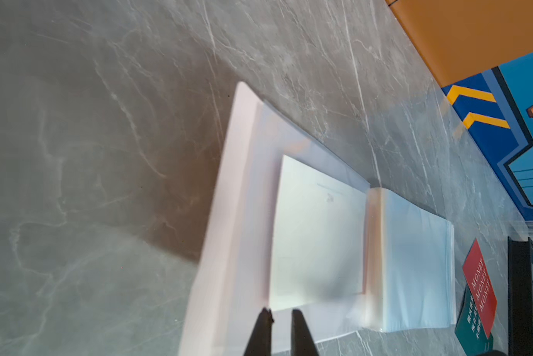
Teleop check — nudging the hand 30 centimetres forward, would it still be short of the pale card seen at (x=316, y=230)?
no

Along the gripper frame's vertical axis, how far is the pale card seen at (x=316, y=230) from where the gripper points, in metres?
0.071 down

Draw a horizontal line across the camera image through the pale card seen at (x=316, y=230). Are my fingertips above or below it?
below

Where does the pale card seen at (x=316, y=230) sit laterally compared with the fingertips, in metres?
0.034 right

